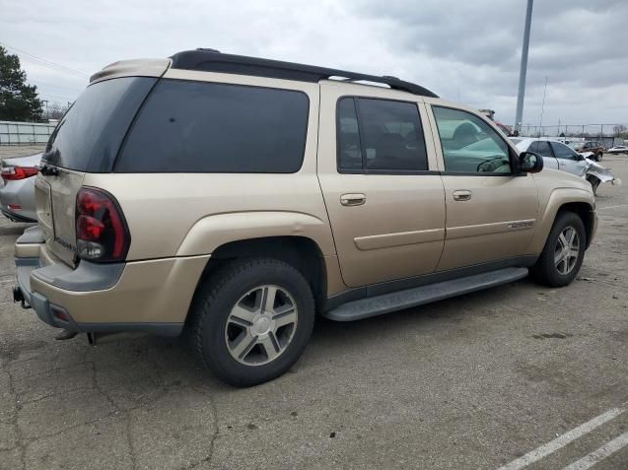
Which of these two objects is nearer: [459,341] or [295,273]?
[295,273]

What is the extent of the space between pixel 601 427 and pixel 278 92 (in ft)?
8.55

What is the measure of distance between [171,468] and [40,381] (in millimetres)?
1288

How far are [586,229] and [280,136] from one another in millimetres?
3867

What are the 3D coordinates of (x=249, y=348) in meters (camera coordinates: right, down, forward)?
(-0.38, 0.67, 2.96)

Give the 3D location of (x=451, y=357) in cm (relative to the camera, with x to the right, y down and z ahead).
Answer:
(95, 85, 345)

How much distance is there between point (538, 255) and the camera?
475 centimetres

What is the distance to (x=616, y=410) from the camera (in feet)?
9.17

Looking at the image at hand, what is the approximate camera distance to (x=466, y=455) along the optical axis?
2.39 m

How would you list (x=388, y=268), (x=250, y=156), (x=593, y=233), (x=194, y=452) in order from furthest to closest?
(x=593, y=233)
(x=388, y=268)
(x=250, y=156)
(x=194, y=452)

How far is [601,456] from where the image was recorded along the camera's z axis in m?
2.40

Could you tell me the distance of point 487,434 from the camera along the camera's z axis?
2568 millimetres

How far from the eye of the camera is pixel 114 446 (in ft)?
8.00

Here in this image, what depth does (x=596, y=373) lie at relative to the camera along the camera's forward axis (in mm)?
3226

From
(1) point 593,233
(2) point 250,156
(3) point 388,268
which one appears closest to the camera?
(2) point 250,156

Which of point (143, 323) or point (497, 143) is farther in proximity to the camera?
point (497, 143)

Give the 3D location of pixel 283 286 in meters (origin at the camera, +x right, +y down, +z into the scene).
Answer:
(-0.18, 0.31, 3.00)

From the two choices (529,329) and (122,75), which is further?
(529,329)

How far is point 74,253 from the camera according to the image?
104 inches

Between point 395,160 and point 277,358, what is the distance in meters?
1.60

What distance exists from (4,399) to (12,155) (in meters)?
27.1

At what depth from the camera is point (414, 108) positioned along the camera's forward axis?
3.76m

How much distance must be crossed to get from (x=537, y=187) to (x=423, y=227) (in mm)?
1565
